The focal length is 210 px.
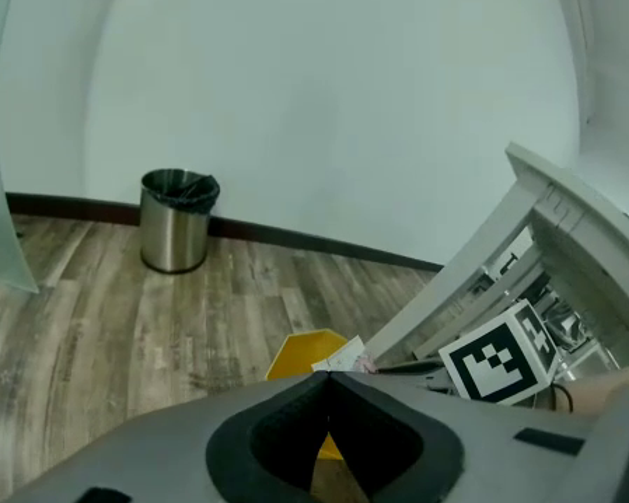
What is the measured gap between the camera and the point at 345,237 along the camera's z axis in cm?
124.4

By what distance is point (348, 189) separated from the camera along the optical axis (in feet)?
3.401

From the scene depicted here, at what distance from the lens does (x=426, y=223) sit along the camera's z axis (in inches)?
56.03

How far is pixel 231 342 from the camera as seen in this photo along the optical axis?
22.88 inches

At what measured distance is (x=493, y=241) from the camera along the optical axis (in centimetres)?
29.7

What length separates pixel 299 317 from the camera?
77.9 cm

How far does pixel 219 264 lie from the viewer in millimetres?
812

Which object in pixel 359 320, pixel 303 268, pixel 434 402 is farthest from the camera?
pixel 303 268

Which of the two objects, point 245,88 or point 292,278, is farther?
point 292,278

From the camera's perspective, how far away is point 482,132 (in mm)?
1030

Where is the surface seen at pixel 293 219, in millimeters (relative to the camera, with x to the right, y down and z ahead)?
(-104, -160, 1041)

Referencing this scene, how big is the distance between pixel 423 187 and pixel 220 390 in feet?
4.560

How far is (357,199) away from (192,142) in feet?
2.626

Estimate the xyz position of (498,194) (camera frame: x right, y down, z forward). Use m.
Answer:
(1.630, -0.549, 1.496)

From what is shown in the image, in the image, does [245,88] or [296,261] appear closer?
[245,88]

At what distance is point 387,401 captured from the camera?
0.068 meters

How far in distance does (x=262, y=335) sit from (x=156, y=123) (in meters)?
0.811

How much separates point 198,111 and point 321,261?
2.909 feet

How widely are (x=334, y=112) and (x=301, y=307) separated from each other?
79.8 centimetres

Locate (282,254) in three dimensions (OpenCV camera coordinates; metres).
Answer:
(-0.162, 0.013, 1.054)

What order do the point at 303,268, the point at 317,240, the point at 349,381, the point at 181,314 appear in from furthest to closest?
the point at 317,240 > the point at 303,268 > the point at 181,314 > the point at 349,381

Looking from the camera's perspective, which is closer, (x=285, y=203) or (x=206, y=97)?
(x=206, y=97)

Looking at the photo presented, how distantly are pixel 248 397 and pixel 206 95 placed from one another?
2.812 ft
